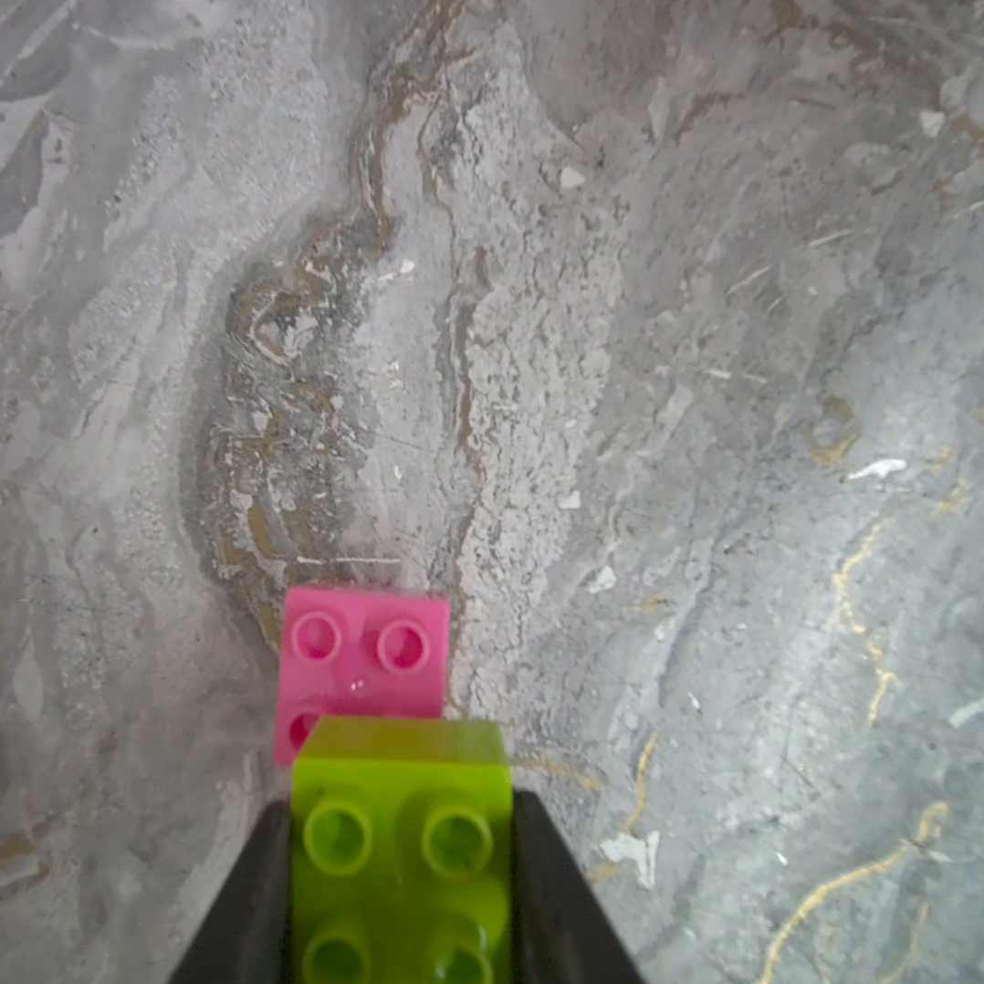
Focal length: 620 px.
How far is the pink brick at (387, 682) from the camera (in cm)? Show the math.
Real size ≈ 2.9 cm
Endpoints: (280, 675), (446, 687)
Size in the image = sqrt((446 - 280)^2 + (687 - 675)^2) = 166 px
Depth = focal length * real size / size in the image = 620 * 2.9 / 166 = 10.8 cm
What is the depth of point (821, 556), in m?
0.145
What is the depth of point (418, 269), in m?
0.158
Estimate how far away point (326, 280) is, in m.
0.160
